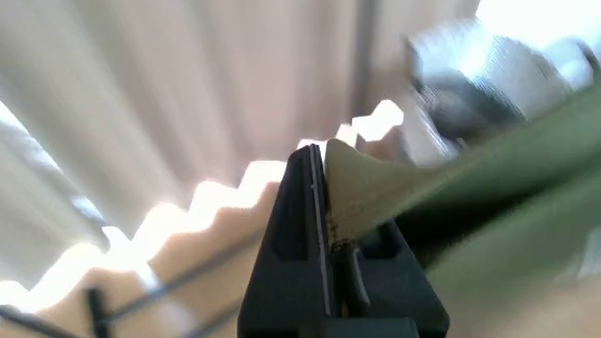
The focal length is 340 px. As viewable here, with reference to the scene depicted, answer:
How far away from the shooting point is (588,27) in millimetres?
985

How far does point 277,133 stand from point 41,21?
1.933ft

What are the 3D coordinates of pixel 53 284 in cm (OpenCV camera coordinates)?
(-69.5, 32.6, 95.0)

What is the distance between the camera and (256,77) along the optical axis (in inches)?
33.01

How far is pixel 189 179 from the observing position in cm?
96.4

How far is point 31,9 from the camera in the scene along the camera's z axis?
1.761 ft

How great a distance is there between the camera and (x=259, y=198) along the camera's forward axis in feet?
3.585

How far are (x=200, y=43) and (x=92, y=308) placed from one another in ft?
2.444

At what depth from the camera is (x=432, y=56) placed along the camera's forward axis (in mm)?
913

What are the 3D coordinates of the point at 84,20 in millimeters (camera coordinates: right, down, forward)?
(-369, -254, 576)

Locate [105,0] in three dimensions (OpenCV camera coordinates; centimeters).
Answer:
(-33.7, -29.1, 58.3)

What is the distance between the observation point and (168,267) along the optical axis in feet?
3.180

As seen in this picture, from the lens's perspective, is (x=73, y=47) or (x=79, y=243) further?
(x=79, y=243)

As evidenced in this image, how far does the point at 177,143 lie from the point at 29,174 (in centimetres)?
30.9

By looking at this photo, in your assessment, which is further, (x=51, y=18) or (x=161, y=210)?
(x=161, y=210)

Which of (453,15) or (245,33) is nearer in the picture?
(245,33)

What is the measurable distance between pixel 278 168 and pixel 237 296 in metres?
0.415

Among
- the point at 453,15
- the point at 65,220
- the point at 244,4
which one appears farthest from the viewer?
the point at 453,15

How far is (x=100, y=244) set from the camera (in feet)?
3.100

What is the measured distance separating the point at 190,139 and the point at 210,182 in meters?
0.185

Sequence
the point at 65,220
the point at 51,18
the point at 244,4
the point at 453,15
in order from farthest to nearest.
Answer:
the point at 453,15
the point at 65,220
the point at 244,4
the point at 51,18

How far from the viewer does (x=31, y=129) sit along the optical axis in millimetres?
651

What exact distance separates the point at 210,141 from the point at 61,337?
1.716 feet
